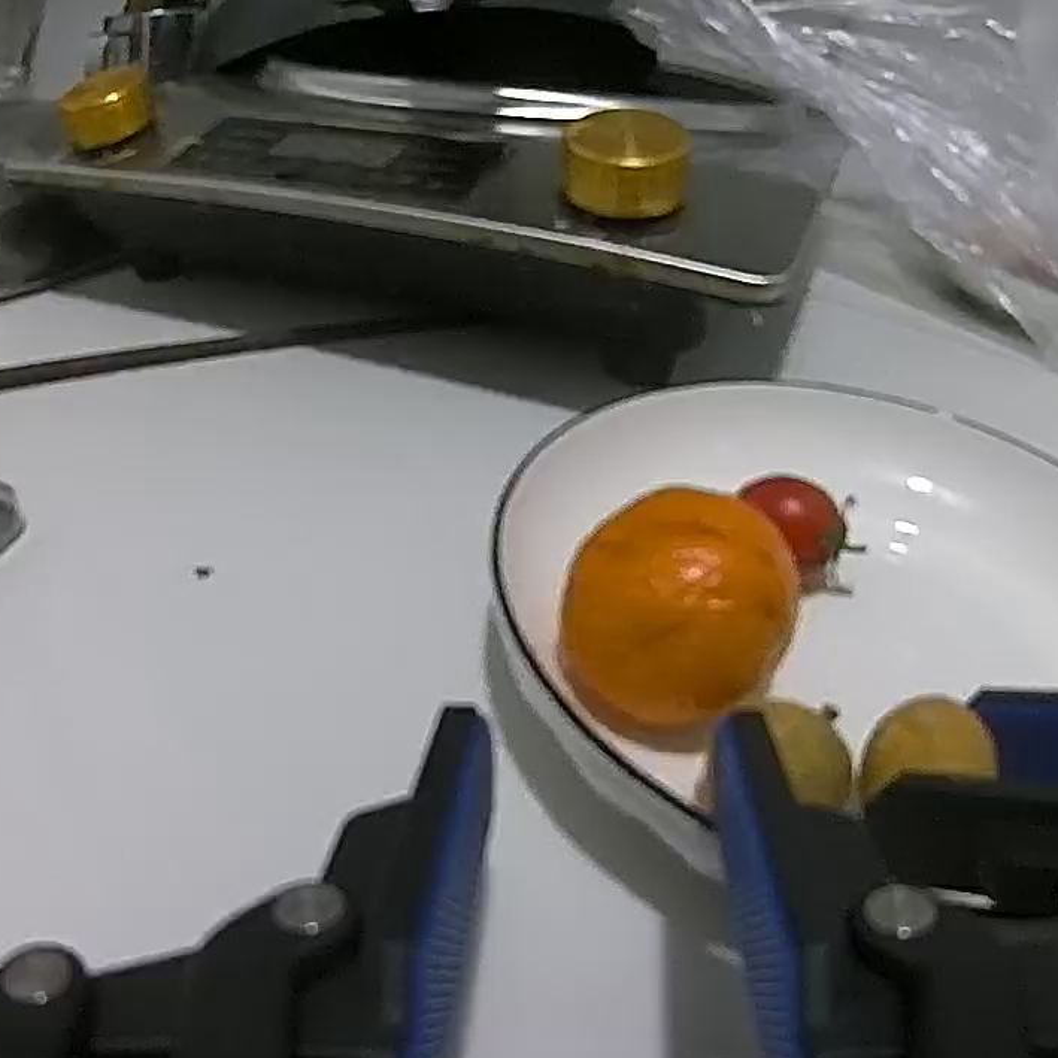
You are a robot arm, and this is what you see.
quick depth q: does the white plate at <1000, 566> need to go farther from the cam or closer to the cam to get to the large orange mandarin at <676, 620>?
Closer
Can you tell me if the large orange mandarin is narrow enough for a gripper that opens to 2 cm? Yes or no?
No
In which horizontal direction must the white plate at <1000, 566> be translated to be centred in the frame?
Left
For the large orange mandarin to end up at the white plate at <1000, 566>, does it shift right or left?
Right
